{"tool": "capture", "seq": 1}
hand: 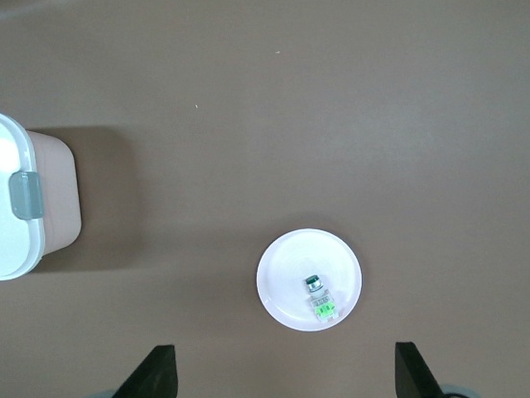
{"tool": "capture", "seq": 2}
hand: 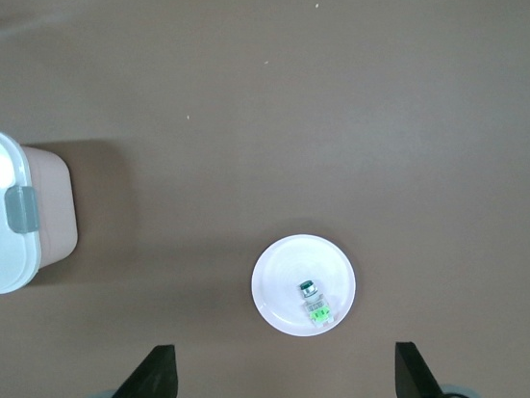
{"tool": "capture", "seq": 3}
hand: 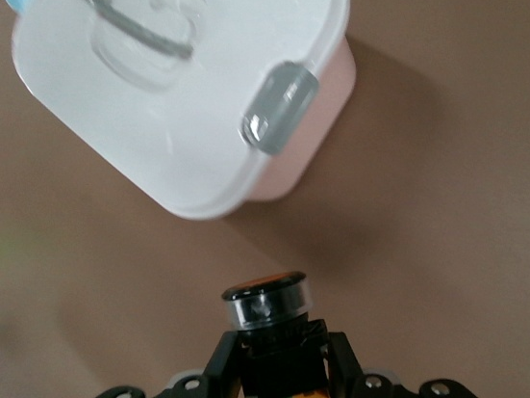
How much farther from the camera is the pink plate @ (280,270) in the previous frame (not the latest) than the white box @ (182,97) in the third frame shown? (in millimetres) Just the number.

368

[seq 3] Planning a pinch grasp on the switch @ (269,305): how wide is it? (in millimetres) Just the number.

18

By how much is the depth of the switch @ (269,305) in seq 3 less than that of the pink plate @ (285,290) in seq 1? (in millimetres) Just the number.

531

